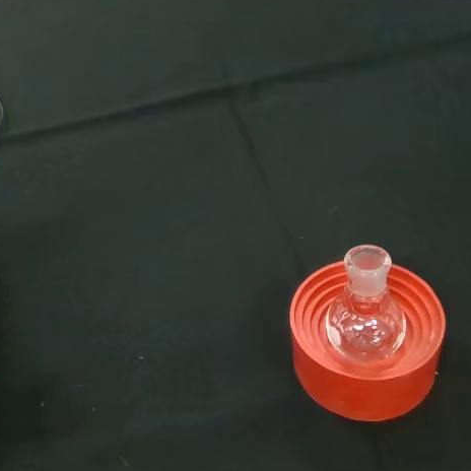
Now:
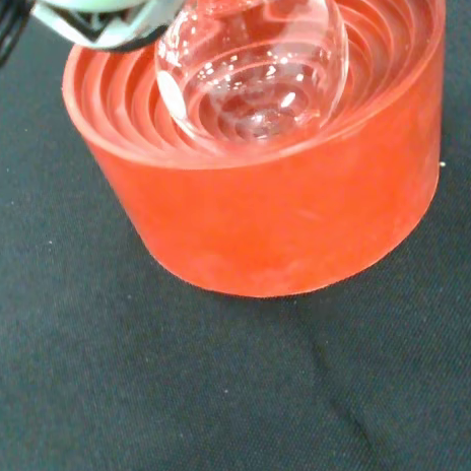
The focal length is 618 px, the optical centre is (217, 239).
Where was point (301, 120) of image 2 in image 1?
[381, 350]
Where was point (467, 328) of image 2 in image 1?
[437, 448]
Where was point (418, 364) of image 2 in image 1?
[417, 459]
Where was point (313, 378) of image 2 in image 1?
[374, 458]
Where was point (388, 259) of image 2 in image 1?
[409, 412]
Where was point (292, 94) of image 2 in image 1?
[381, 342]
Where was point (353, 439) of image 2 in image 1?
out of view
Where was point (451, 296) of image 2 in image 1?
[433, 433]
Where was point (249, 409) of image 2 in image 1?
[348, 466]
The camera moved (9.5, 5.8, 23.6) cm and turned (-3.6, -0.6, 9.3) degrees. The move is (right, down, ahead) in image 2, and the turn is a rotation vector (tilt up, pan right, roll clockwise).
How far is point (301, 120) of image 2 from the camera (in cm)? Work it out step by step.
Same point in image 1: (381, 350)
Lens distortion: small
Corrected for the turn = (381, 350) rotated by (3.6, 0.6, -9.3) degrees = (399, 283)
Parallax in y = 283 − 120 = 163 px
Pixels from centre = 283 − 239 = 44 px
Depth = (focal length × move down − pixels from centre × move ahead) ÷ parallax = (618 × 5.8 − 44 × 23.6) ÷ 163 = (3584.4 − 1038.4) ÷ 163 = 2546 ÷ 163 = 15.6 cm
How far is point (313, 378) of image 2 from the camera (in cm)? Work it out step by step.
Same point in image 1: (374, 458)
Lens distortion: small
Corrected for the turn = (374, 458) rotated by (3.6, 0.6, -9.3) degrees = (408, 388)
Parallax in x = 408 − 313 = 95 px
Pixels from centre = 408 − 217 = 191 px
Depth = (focal length × move right − pixels from centre × move ahead) ÷ parallax = (618 × 9.5 − 191 × 23.6) ÷ 95 = (5871 − 4507.6) ÷ 95 = 1363.4 ÷ 95 = 14.4 cm
